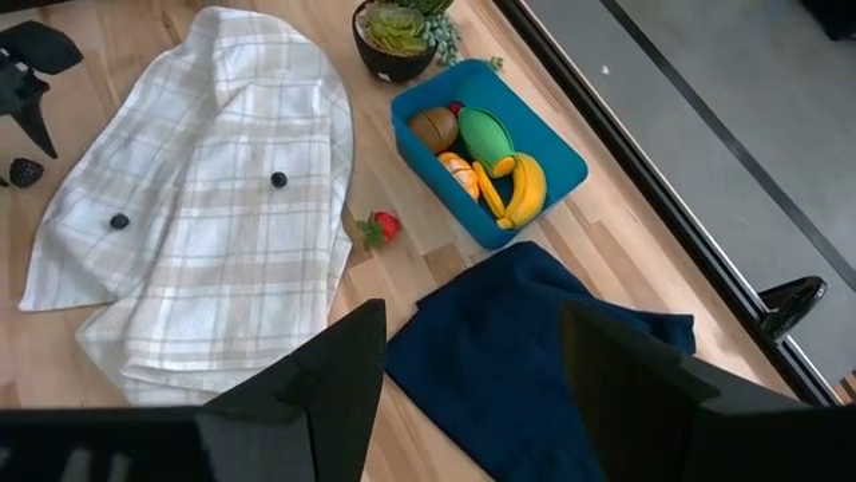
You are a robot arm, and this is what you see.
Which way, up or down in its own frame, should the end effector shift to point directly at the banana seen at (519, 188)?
It's down.
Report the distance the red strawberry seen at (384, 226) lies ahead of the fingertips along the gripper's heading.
That'd be 30.5 cm.
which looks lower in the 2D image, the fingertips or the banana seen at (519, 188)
In the 2D image, the fingertips appear lower than the banana seen at (519, 188).
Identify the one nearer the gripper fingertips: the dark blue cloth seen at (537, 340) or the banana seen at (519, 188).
My pick is the dark blue cloth.
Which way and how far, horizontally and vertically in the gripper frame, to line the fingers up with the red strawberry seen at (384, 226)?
Go 6.2 cm left and 7.9 cm down.
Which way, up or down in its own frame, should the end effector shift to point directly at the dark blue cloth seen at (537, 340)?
It's down in the gripper's frame.
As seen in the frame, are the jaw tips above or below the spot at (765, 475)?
The jaw tips appear above the spot at (765, 475) in the frame.
